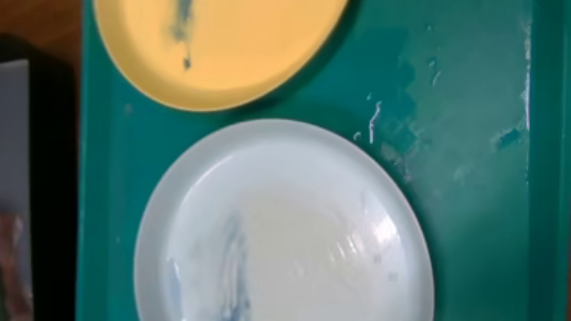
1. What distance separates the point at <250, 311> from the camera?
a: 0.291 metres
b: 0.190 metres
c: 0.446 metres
a
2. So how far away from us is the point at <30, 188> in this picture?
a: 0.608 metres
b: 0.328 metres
b
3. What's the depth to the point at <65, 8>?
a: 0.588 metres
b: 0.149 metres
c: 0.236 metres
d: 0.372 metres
d
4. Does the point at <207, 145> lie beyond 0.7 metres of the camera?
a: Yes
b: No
b
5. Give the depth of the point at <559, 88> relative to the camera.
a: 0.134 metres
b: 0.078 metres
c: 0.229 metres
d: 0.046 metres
c
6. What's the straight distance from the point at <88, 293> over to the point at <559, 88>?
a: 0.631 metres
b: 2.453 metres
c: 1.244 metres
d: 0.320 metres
d
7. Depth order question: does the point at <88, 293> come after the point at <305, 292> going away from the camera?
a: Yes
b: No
a
